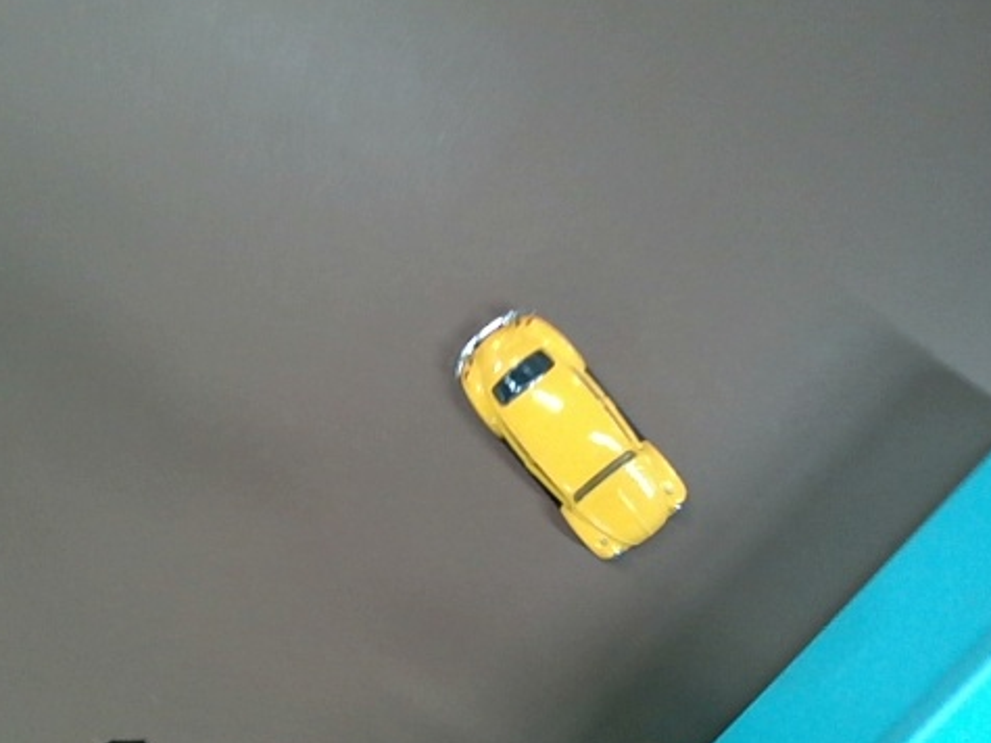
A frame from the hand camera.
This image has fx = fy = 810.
I'm curious how wide the yellow beetle car seen at (528, 382) is. Report lengths in centimetres.
Answer:
4.3 cm
Distance of the yellow beetle car seen at (528, 382) from the lens in centimetres?
Answer:
31.3 cm
From the image, estimate how long the yellow beetle car seen at (528, 382) really is. Report lengths in centimetres.
Answer:
11.0 cm
